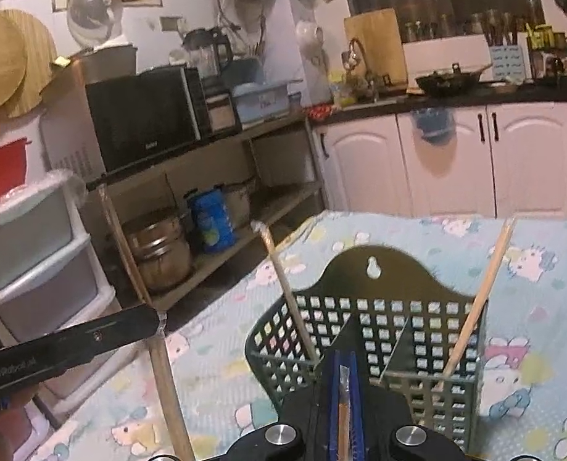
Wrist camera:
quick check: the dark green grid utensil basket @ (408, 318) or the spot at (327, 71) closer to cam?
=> The dark green grid utensil basket @ (408, 318) is closest.
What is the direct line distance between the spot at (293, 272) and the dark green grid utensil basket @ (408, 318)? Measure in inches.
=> Best guess: 15 in.
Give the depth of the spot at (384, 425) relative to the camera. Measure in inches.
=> Roughly 3 in.
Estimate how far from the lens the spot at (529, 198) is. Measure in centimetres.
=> That's 145 cm.
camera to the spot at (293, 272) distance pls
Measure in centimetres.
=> 65 cm or so.
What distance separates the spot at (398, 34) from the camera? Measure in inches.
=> The depth is 75 in.
